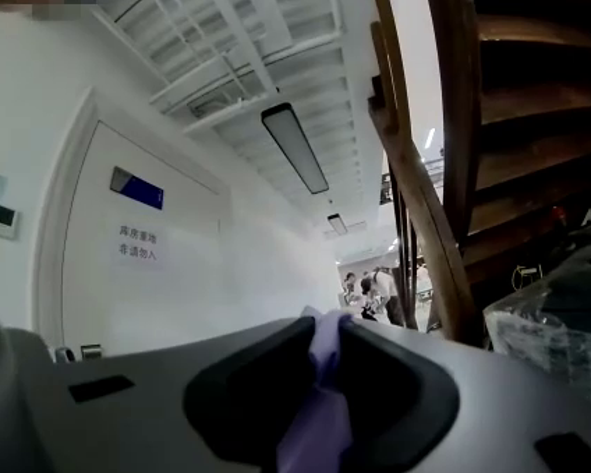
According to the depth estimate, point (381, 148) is 73.3 inches from the camera.
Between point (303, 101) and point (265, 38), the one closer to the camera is point (265, 38).
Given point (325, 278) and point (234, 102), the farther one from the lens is point (325, 278).
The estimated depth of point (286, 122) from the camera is 47.0 inches.
